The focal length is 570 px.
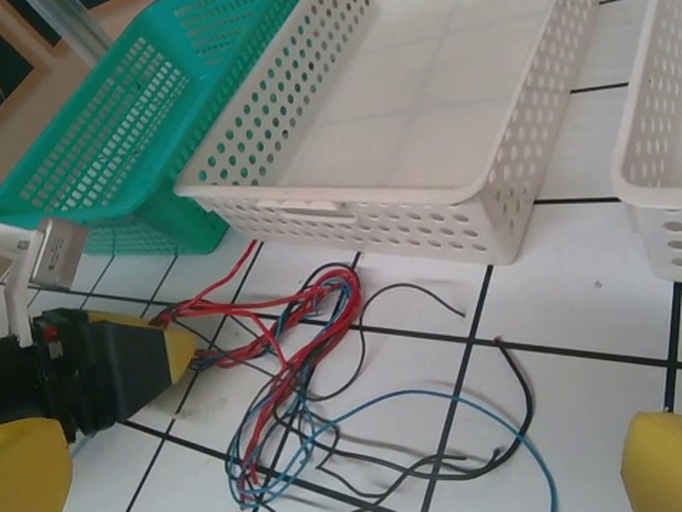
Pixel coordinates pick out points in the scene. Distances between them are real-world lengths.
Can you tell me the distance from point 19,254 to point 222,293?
0.526ft

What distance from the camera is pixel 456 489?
281mm

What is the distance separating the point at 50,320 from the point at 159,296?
0.150 meters

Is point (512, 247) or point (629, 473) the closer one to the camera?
point (629, 473)

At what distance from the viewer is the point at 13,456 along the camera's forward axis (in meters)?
0.080

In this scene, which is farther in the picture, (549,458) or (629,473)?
(549,458)

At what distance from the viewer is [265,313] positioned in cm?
41.8

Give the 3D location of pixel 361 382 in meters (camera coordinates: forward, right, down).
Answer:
(0.344, 0.012, 0.076)

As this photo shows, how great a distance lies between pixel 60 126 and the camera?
59.3 cm

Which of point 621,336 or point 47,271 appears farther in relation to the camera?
point 47,271

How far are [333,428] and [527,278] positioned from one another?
14.3 cm

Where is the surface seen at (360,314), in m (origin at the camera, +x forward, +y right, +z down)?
(0.374, 0.013, 0.038)

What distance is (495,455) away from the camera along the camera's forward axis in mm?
280

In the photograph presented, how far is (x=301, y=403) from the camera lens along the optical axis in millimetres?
353

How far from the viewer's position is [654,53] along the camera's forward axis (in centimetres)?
28.3

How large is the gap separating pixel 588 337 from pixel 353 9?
419 millimetres

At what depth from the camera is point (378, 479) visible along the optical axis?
30.3 centimetres
